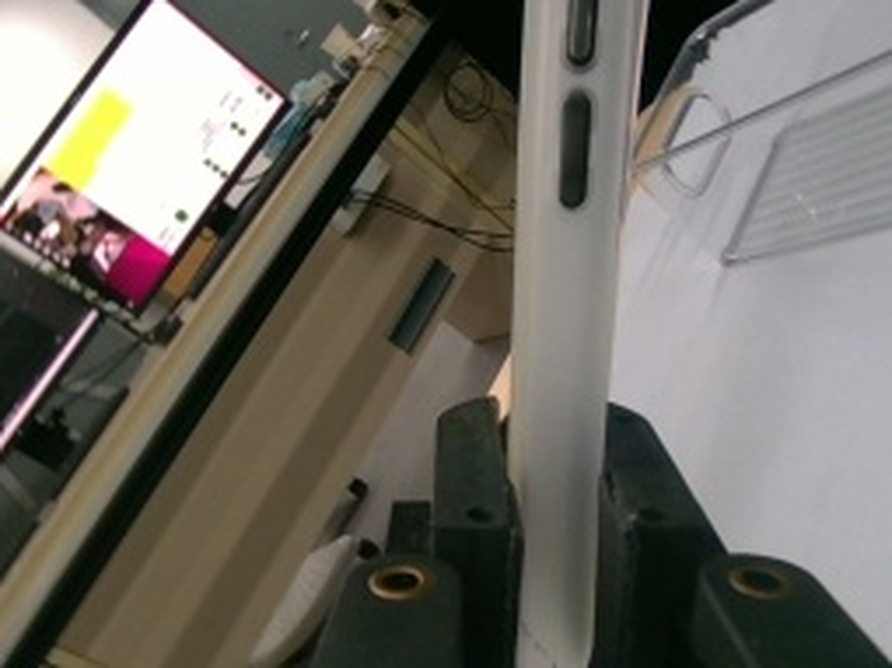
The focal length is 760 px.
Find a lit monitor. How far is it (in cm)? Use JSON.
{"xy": [148, 148], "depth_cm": 165.6}
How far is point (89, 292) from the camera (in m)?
1.660
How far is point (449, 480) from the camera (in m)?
0.089
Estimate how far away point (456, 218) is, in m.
1.642
